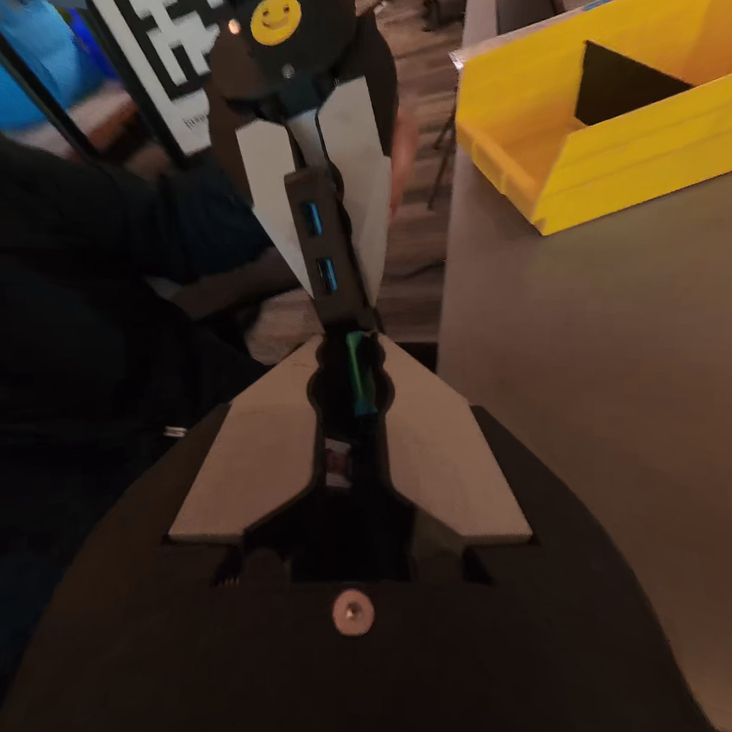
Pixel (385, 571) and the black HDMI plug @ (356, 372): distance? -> Estimated: 259 millimeters.
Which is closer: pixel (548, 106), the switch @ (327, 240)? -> The switch @ (327, 240).
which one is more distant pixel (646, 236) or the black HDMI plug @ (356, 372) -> I think pixel (646, 236).
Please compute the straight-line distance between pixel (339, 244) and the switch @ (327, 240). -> approx 5 millimeters
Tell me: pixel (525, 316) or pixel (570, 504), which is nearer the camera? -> The nearer one is pixel (570, 504).
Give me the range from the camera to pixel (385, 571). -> 320 millimeters or so.
